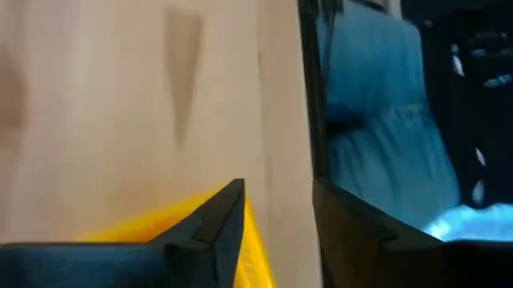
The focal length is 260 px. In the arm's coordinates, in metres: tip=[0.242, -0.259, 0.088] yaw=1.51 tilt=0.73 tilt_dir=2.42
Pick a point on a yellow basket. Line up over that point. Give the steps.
Yellow basket: at (139, 230)
Where the gripper would land: (209, 195)
Offset right in the image: about -0.046 m
Offset up in the image: about -0.023 m
Image right, in the arm's axes = (cos(yaw), sin(yaw)) = (cos(1.51), sin(1.51)) = (0.061, 0.998)
Image up, in the arm's axes = (-sin(yaw), cos(yaw)) = (-0.998, 0.061)
Move = offset right * image right + offset up * image up = -0.046 * (0.061, 0.998) + (-0.023) * (-0.998, 0.061) = (0.020, -0.047) m
Target = tip + move = (0.242, -0.259) + (0.020, -0.047) = (0.262, -0.306) m
Distance to move = sqrt(0.020^2 + (-0.047)^2) = 0.051 m
Lined up before moving (within 0.02 m)? 0.051 >= 0.02, so no
